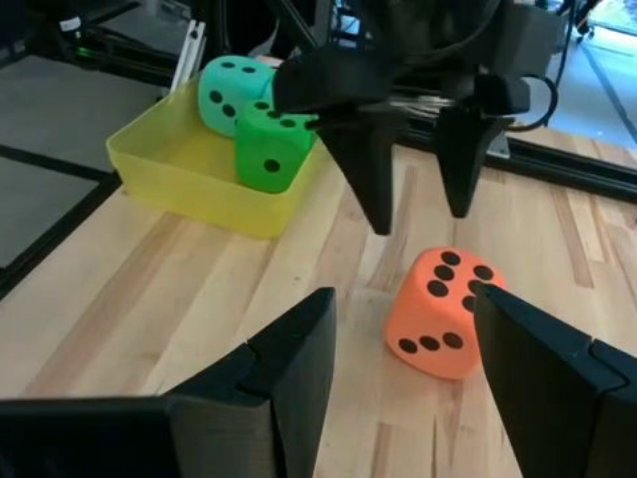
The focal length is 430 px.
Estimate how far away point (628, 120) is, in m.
3.08
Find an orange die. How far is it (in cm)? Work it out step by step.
Position in the image: (430, 331)
Edge pixels: (423, 370), (463, 252)
Size in the image = √((463 - 423)² + (370 - 252)²) = 125 px
Actual size ≈ 10.3 cm
Depth = focal length · actual size / size in the image = 430 · 10.3 / 125 = 35.4 cm
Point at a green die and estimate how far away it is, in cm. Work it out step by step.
Position in the image: (274, 145)
Edge pixels: (236, 137), (304, 159)
Size in the image = √((304 - 236)² + (159 - 137)²) = 71 px
Actual size ≈ 7.5 cm
Depth = focal length · actual size / size in the image = 430 · 7.5 / 71 = 45.4 cm
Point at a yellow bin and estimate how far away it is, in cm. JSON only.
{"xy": [167, 171], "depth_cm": 41.1}
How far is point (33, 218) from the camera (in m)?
1.51
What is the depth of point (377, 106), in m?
0.22
